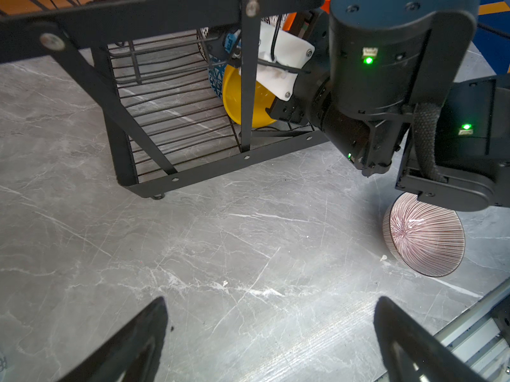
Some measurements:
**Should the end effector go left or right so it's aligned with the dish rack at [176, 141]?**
Left.

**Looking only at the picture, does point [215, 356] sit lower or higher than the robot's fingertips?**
Lower.

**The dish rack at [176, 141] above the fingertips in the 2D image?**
Yes.

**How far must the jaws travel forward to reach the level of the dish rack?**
10.8 in.

